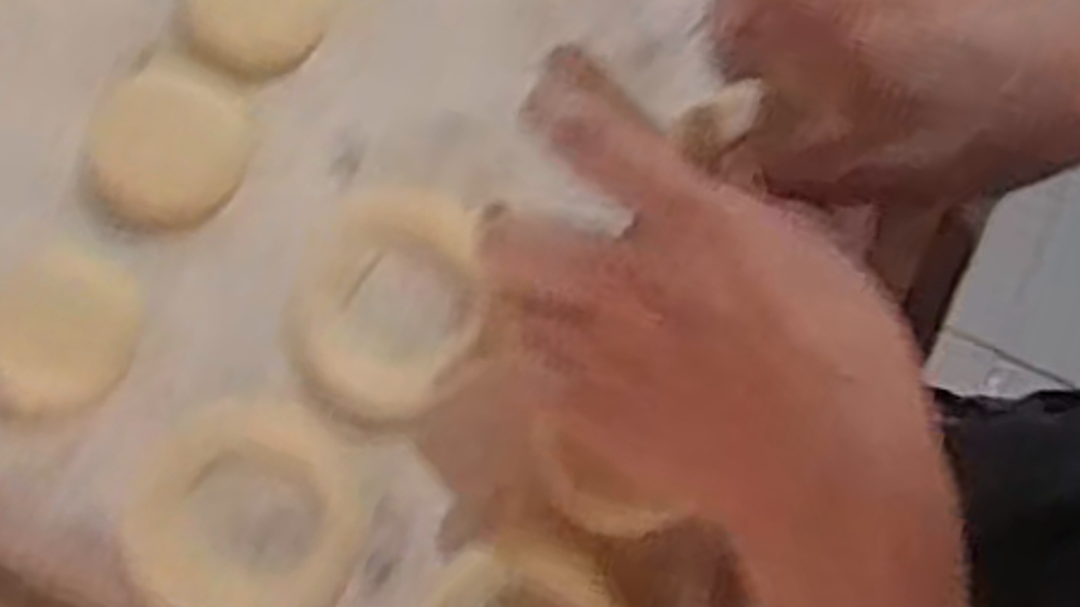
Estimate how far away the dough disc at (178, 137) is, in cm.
46.9
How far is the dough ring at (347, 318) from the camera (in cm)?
46.5
